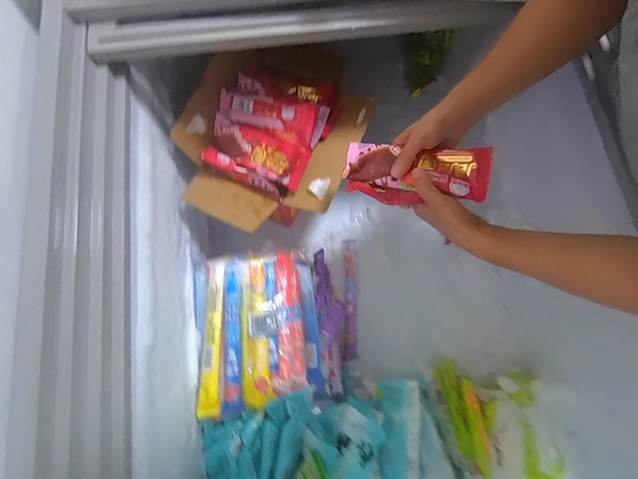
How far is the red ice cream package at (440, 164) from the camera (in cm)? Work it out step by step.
Edges: (342, 173), (490, 178)
Actual size ~ 20.8 cm
Apparent size = sqrt((490 - 342)**2 + (178 - 173)**2) = 148 px
Focal length ~ 310 px
Distance = focal length * actual size / apparent size = 310 * 20.8 / 148 = 43.6 cm
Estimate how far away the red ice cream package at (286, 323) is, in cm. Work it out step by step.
Edges: (289, 252), (288, 392)
Actual size ~ 25.9 cm
Apparent size = sqrt((289 - 288)**2 + (392 - 252)**2) = 140 px
Distance = focal length * actual size / apparent size = 310 * 25.9 / 140 = 57.4 cm
